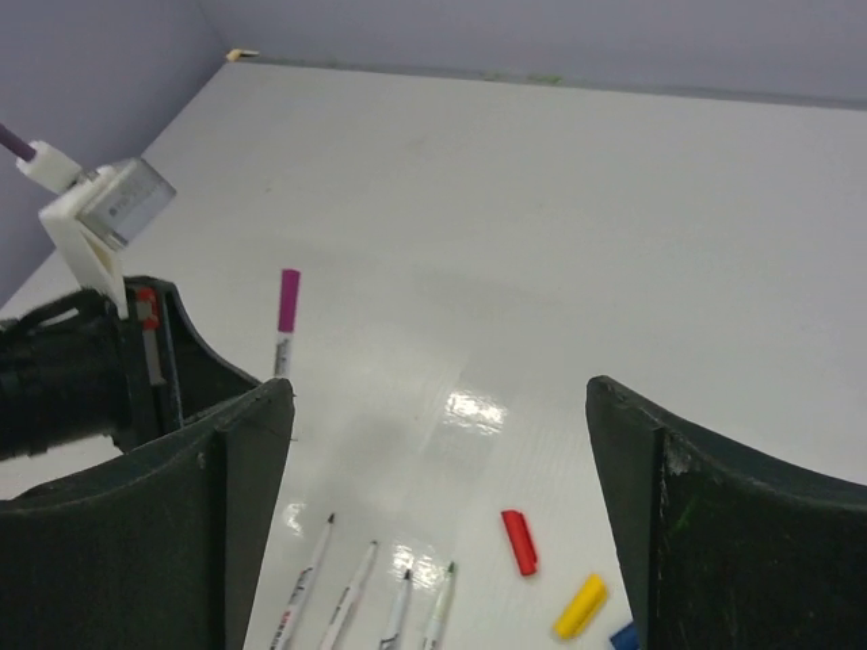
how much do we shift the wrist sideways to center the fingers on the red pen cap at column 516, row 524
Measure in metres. right by 0.05 m
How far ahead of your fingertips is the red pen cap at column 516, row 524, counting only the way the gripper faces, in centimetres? approximately 4 cm
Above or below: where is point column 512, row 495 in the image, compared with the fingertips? below
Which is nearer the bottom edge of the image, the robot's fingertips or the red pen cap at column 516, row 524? the red pen cap at column 516, row 524
